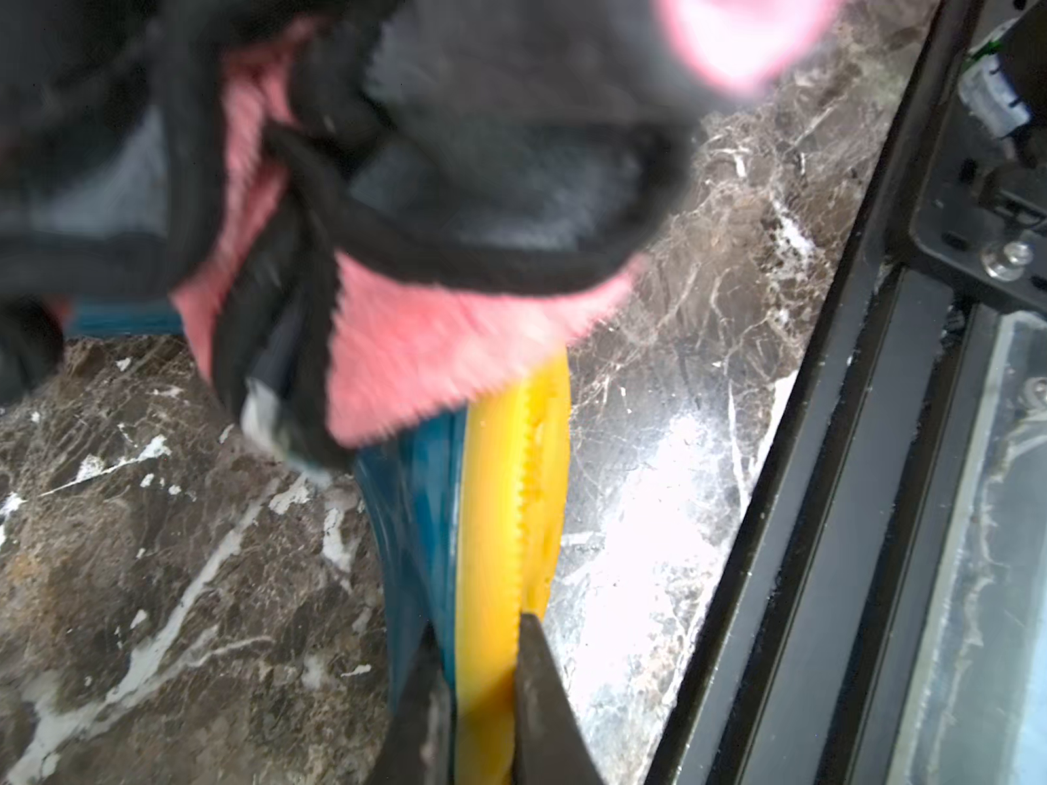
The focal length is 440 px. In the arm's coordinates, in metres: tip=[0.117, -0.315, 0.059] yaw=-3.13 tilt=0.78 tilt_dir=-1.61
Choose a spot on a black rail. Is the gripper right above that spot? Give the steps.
Black rail: at (804, 543)
Going straight down, the gripper lands at: (475, 639)
Gap right in the picture ≈ 0.117 m
Gap up in the picture ≈ 0.018 m
Picture right, in the arm's axes = (cos(yaw), sin(yaw)) = (cos(-3.13), sin(-3.13)) = (-1.000, -0.012)
Picture up, in the arm's axes = (-sin(yaw), cos(yaw)) = (0.012, -1.000)
Move = gap right × picture right + gap up × picture up = 0.117 × (-1.000, -0.012) + 0.018 × (0.012, -1.000) = (-0.117, -0.019) m
New position = tip + move = (0.117, -0.315) + (-0.117, -0.019) = (0.000, -0.334) m
Length of the move = √((-0.117)² + (-0.019)²) = 0.119 m
Lined up (within 0.02 m)? 0.119 ≥ 0.02, so no
